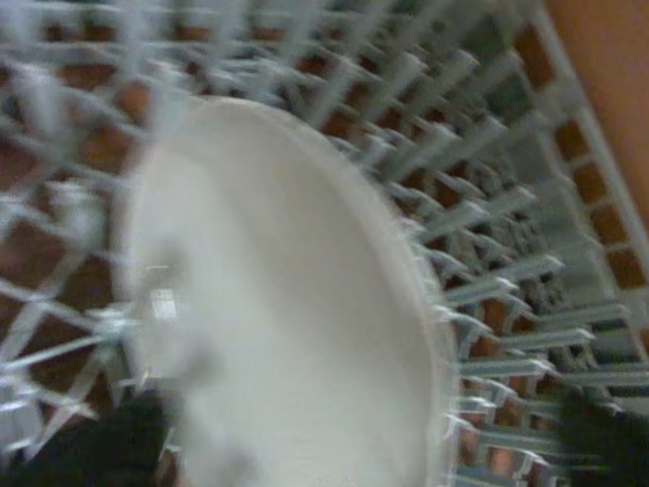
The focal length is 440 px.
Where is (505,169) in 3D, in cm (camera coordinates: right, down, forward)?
(17.2, -7.0, 40.5)

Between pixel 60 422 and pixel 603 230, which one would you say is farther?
pixel 603 230

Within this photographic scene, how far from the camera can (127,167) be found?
10.86 inches

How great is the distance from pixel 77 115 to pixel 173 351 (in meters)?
0.15

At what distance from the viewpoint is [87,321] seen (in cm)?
24.7

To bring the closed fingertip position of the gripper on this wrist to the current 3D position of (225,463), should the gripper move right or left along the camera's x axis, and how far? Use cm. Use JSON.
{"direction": "left", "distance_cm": 5.4}

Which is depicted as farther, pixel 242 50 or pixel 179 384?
pixel 242 50

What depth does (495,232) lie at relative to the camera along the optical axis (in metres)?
0.38

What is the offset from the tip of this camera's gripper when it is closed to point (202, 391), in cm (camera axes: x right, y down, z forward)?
(-6.8, 4.0, 13.2)

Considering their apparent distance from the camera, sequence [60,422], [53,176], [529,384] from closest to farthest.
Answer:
[60,422] → [53,176] → [529,384]

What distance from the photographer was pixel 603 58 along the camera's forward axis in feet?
1.15

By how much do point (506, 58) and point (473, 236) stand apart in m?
0.17

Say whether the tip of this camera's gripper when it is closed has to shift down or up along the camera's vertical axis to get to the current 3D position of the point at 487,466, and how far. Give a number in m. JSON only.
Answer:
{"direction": "down", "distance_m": 0.136}

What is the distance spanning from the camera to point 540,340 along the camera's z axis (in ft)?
1.03

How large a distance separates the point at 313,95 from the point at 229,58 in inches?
2.53

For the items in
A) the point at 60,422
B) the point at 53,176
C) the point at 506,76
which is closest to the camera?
the point at 60,422

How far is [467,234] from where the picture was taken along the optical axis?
1.184 ft

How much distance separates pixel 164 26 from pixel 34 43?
7.6 centimetres

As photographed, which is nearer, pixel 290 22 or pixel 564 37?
pixel 290 22

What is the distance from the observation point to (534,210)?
39.8cm

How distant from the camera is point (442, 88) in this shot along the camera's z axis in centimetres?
34.6

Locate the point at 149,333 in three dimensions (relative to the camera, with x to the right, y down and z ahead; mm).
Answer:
(-92, 48, 239)

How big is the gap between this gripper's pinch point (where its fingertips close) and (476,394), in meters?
0.28

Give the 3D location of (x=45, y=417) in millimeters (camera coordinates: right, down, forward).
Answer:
(-137, 86, 225)

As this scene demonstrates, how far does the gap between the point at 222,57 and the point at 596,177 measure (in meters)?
0.32

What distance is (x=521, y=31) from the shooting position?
38.4 cm

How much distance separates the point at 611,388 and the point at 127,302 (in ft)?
1.36
